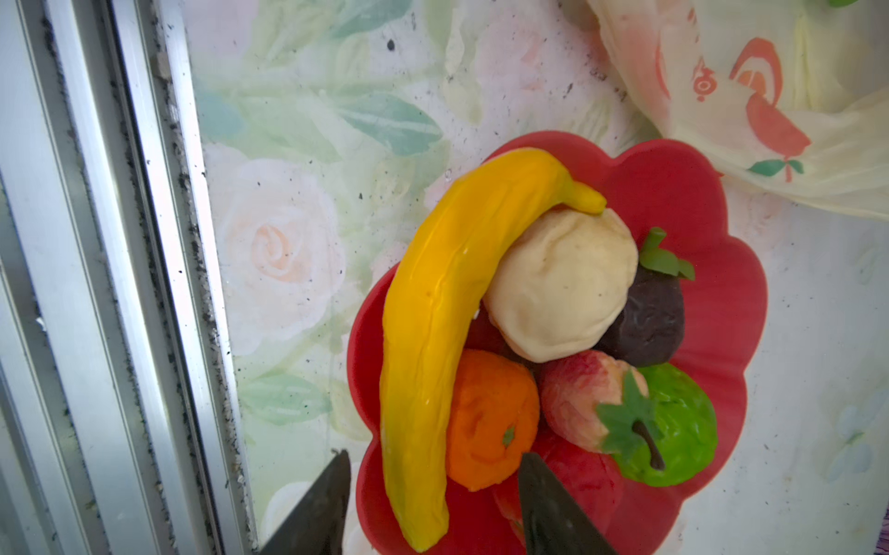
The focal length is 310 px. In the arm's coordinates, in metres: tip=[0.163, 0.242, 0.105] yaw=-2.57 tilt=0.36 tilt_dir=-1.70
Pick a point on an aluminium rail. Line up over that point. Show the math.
Aluminium rail: pixel (96, 288)
Where the gripper would land: (420, 436)
Error right in the image ≈ -0.141 m
Error up in the image ≈ 0.041 m
Image right, in the arm's axes = (cos(yaw), sin(yaw)) = (cos(-2.57), sin(-2.57)) = (-0.841, -0.541)
Image up, in the arm's axes = (-sin(yaw), cos(yaw)) = (0.541, -0.841)
Move = error right × image right + error up × image up = -0.141 × (-0.841, -0.541) + 0.041 × (0.541, -0.841) = (0.141, 0.042) m
New position = tip + move = (0.163, 0.242) + (0.141, 0.042) = (0.304, 0.284) m
Length of the move = √(0.141² + 0.042²) = 0.147 m
Lined up to begin with (within 0.02 m)? 0.147 ≥ 0.02, so no
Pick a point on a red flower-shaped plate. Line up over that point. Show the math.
Red flower-shaped plate: pixel (674, 183)
Where the gripper would land: (420, 436)
Error right in the image ≈ 0.145 m
Error up in the image ≈ 0.090 m
Image right, in the arm's axes = (cos(yaw), sin(yaw)) = (cos(-2.57), sin(-2.57)) = (-0.841, -0.541)
Image up, in the arm's axes = (-sin(yaw), cos(yaw)) = (0.541, -0.841)
Move = error right × image right + error up × image up = 0.145 × (-0.841, -0.541) + 0.090 × (0.541, -0.841) = (-0.073, -0.154) m
New position = tip + move = (0.163, 0.242) + (-0.073, -0.154) = (0.090, 0.088) m
Length of the move = √((-0.073)² + (-0.154)²) = 0.170 m
Lined up to begin with (within 0.02 m)? 0.170 ≥ 0.02, so no
